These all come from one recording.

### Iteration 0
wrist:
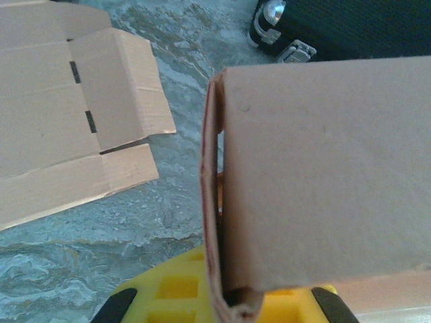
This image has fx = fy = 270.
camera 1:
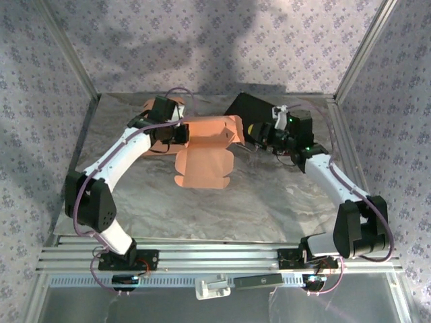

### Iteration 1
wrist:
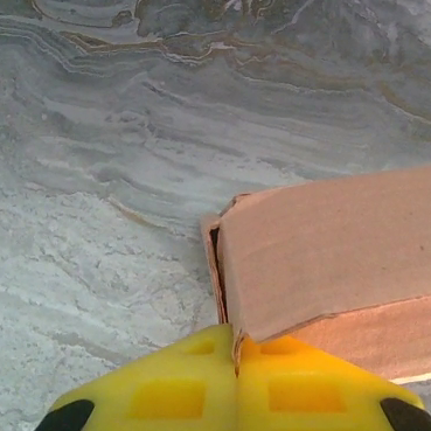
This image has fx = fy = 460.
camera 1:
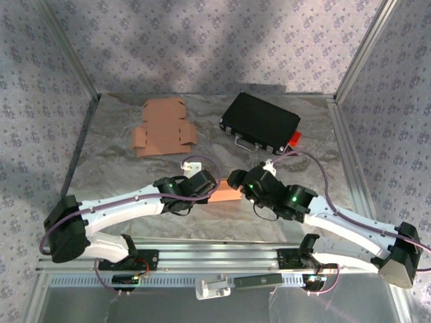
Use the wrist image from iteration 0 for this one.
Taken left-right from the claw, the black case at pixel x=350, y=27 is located 5.0 inches to the right.
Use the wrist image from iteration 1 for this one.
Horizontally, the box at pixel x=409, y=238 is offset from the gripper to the right.
